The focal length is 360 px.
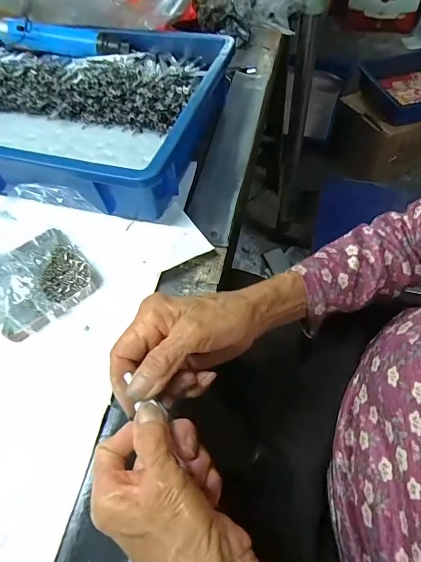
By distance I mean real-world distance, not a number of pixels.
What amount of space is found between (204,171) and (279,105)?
800mm

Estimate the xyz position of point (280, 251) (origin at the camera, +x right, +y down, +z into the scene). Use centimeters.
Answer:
(23.7, -9.9, 120.7)

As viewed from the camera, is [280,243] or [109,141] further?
[280,243]

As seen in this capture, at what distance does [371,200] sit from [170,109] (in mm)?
903

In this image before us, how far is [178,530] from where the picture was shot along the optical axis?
6.84 inches

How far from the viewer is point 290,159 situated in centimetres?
140.7

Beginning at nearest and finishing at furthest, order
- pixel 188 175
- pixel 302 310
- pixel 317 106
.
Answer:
1. pixel 302 310
2. pixel 188 175
3. pixel 317 106

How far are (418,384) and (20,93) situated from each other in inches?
23.40

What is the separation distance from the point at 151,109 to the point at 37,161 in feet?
0.55

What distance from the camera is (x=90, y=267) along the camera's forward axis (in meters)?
0.37

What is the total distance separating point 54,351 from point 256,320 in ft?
0.63

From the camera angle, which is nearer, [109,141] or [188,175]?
[188,175]

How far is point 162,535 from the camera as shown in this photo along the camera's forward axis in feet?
0.58

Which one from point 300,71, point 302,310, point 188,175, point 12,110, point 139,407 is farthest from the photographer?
point 300,71

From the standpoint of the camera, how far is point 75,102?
1.618 feet

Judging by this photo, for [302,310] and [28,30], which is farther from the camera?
[28,30]

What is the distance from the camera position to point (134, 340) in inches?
9.52

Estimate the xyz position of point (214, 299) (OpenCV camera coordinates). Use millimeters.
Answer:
(3, 12, 251)

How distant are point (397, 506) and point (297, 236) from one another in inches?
40.78

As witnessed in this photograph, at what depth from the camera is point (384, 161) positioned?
4.417 ft

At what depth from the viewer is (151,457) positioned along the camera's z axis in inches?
7.73

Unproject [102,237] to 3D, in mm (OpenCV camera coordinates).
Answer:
(-117, -48, 397)

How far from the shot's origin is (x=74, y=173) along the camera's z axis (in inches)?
13.83
